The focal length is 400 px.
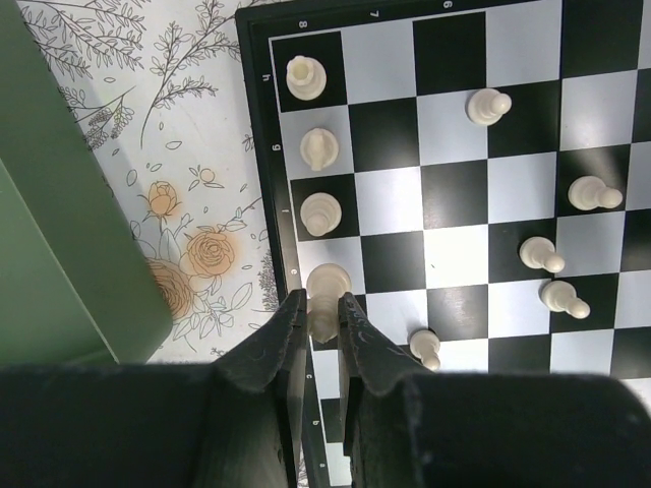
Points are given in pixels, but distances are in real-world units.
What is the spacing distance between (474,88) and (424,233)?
70 mm

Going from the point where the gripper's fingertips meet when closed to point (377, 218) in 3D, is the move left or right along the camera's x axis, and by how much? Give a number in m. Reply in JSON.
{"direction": "right", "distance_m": 0.027}

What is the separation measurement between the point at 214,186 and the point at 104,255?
0.07m

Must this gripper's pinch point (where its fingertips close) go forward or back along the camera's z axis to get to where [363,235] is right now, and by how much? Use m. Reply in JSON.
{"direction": "forward", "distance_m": 0.051}

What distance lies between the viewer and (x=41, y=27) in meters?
0.20

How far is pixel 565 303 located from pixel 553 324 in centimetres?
2.2

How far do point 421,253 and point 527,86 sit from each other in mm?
90

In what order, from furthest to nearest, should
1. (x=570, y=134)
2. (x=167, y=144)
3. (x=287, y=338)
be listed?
(x=167, y=144)
(x=570, y=134)
(x=287, y=338)

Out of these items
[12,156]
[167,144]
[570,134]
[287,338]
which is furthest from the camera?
[167,144]

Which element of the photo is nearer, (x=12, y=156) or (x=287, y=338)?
(x=287, y=338)

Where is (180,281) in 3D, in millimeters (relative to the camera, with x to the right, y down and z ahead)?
(-86, 20, 232)

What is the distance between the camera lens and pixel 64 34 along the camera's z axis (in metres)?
0.20

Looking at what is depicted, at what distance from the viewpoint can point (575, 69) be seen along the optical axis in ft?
0.57

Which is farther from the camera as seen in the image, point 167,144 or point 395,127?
point 167,144

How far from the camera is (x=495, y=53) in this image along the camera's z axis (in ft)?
0.57

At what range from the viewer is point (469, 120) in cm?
18.3

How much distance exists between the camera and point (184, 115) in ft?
0.68

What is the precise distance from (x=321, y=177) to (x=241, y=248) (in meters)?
0.07

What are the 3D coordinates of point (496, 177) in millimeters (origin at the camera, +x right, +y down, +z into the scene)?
(81, -34, 189)

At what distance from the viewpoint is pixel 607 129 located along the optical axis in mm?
180

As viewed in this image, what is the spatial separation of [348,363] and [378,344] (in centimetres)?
1.3

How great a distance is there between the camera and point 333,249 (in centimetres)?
20.4

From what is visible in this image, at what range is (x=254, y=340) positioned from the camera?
3.73 inches

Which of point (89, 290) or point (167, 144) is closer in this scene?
point (89, 290)

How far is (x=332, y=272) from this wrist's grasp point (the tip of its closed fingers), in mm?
22

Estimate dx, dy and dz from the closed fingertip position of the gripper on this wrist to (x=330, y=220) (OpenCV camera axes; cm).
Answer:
(0.3, -3.2, 4.1)

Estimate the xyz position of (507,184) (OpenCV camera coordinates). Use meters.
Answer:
(0.086, -0.030, 0.189)
